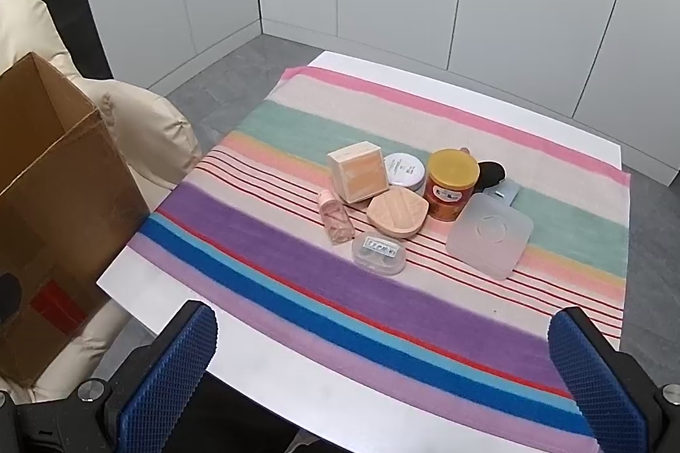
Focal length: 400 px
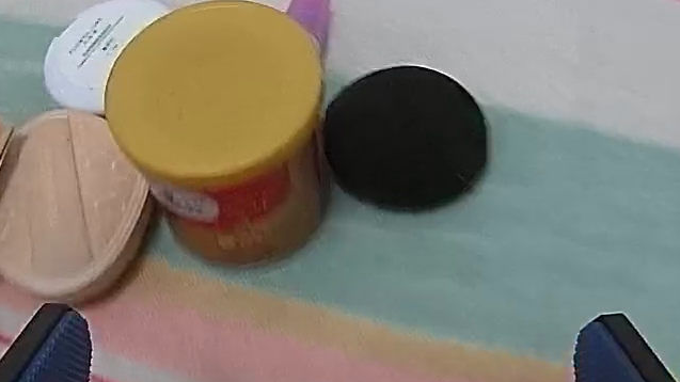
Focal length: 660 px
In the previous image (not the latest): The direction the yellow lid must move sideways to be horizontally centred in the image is left.
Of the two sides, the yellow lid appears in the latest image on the left.
